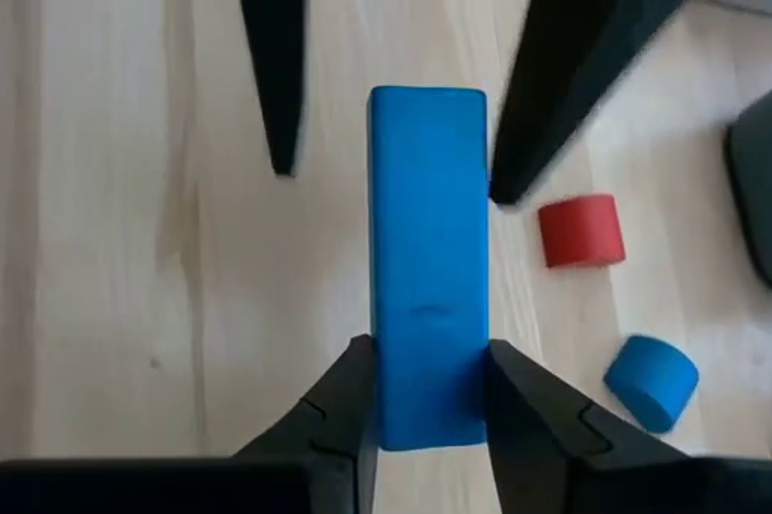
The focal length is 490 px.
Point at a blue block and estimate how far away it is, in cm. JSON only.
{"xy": [428, 121], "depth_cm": 9.8}
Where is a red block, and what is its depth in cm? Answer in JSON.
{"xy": [579, 219], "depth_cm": 21.4}
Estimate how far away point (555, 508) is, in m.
0.07
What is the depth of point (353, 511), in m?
0.06
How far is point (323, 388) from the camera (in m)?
0.08
